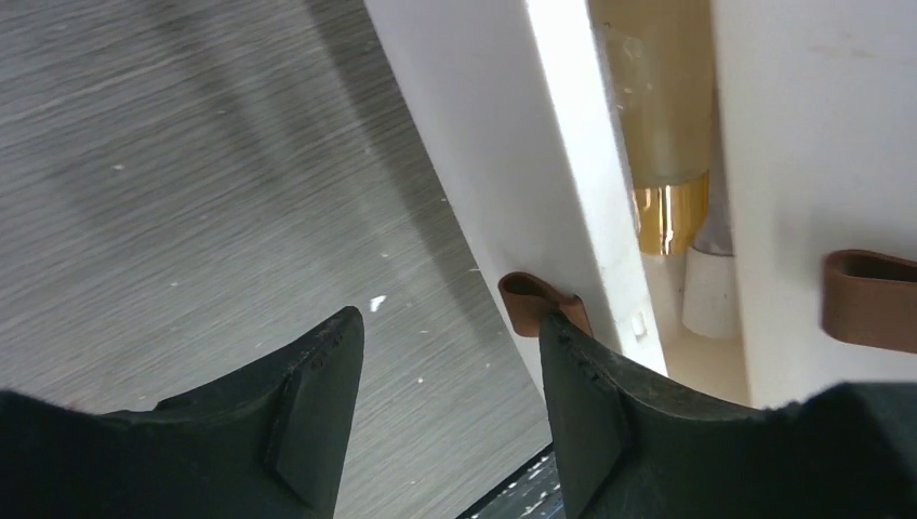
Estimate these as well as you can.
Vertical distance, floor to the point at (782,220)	16.4cm
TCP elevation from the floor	10.6cm
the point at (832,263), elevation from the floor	17.8cm
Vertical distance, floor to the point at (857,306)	18.5cm
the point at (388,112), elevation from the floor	0.0cm
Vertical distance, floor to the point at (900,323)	19.2cm
